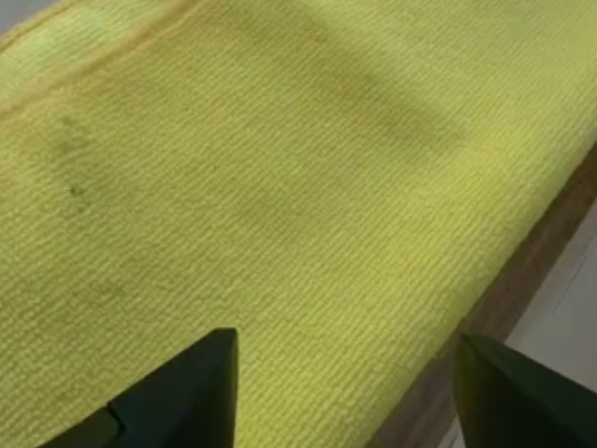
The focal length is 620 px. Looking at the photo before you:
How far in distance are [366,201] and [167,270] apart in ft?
0.22

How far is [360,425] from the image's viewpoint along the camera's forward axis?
0.574ft

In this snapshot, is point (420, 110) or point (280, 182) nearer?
point (280, 182)

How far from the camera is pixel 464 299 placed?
19.8 centimetres

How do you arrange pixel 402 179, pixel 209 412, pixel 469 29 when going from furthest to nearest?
1. pixel 469 29
2. pixel 402 179
3. pixel 209 412

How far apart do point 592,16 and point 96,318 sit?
0.23 metres

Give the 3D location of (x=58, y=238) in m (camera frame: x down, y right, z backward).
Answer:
(0.004, -0.067, -0.173)

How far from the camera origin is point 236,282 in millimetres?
182

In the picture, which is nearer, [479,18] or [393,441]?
[393,441]

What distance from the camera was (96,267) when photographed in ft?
0.57

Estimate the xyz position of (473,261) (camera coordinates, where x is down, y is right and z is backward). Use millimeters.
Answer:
(13, 58, -204)

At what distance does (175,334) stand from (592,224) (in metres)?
0.15

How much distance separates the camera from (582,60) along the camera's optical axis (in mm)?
250

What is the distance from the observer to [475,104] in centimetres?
22.8

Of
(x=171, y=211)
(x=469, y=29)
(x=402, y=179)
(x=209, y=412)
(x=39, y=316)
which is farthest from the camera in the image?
(x=469, y=29)

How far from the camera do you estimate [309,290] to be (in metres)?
0.19

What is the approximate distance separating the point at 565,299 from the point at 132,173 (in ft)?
0.48

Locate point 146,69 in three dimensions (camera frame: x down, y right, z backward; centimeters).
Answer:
(-4.9, -4.9, -20.1)

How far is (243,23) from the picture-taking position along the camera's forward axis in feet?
0.71

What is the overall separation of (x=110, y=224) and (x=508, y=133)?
0.14m

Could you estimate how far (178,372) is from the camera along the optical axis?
8.4 cm

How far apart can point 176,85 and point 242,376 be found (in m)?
0.10

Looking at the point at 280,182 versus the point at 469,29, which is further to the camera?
the point at 469,29
